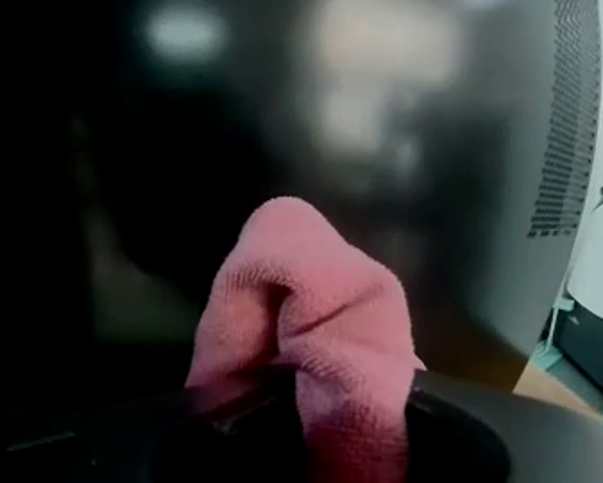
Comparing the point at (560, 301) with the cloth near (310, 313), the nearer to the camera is the cloth near (310, 313).
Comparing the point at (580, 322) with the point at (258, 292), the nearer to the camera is the point at (258, 292).
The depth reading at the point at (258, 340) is 10.1 cm.
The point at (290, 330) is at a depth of 8.7 cm.
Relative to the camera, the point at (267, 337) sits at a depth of 10.2 cm.
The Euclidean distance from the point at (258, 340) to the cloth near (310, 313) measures 2.9 cm.
